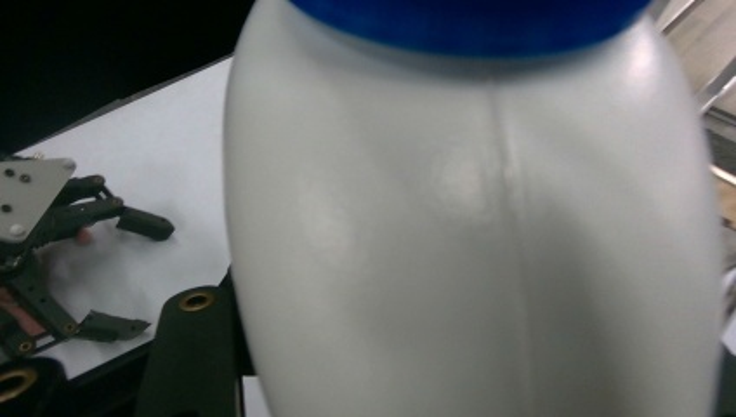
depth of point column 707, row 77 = 1419 mm
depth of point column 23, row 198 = 215 mm
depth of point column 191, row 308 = 72 mm
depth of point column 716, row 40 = 1542 mm
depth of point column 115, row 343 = 280 mm
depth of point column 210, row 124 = 411 mm
